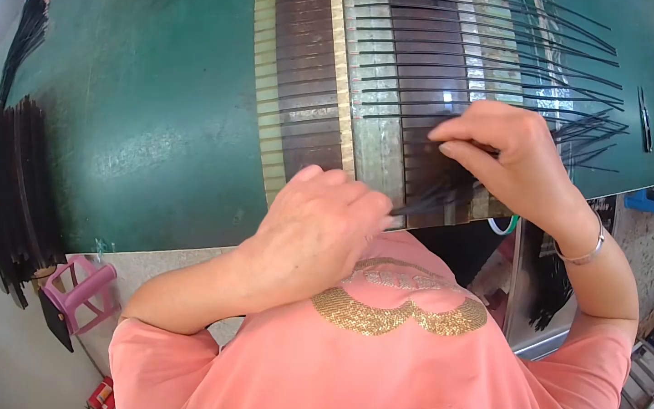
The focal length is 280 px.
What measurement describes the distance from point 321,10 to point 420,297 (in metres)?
0.270

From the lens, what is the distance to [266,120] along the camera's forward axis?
0.245 metres

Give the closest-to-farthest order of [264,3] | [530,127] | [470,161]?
[530,127]
[470,161]
[264,3]

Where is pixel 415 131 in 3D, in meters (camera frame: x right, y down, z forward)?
(0.079, -0.066, 0.236)

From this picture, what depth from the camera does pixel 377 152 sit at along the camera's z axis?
9.66 inches

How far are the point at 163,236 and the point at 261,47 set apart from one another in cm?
23.1

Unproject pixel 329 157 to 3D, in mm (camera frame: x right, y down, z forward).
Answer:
(2, -41, 246)

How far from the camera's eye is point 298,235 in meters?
0.184

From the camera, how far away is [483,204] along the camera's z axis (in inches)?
9.65

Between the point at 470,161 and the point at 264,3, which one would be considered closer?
the point at 470,161

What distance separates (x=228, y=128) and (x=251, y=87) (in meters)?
0.046

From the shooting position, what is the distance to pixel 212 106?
0.253 meters

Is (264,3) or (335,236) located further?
(264,3)

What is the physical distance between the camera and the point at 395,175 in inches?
9.79

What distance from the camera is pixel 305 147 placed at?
0.245 meters

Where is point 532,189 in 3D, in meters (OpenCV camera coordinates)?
(0.136, -0.010, 0.150)

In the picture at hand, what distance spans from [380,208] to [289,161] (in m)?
0.098

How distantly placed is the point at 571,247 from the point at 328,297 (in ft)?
0.665

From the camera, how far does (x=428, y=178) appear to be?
24.6cm

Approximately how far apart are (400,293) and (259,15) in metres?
0.289

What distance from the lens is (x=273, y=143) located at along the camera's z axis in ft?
0.816

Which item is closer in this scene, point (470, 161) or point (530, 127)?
point (530, 127)

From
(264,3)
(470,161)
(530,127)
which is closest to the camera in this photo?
(530,127)
